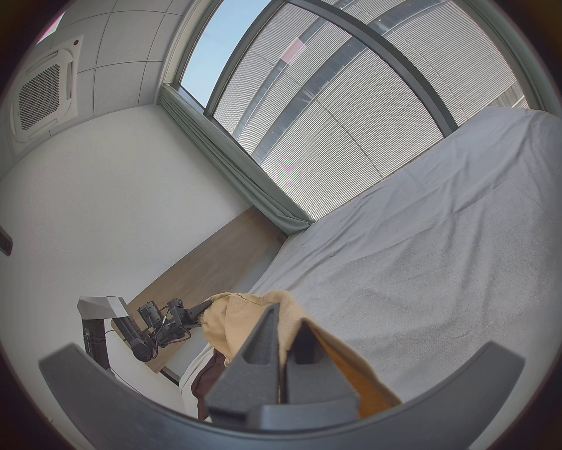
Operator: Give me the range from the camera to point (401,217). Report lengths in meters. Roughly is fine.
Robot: 0.46 m
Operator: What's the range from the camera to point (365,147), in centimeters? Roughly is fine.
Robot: 93 cm
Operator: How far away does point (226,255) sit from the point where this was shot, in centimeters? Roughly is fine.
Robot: 110 cm
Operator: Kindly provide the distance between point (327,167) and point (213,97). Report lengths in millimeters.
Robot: 1364 mm
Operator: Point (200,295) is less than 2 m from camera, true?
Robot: Yes
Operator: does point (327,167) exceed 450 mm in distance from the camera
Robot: Yes
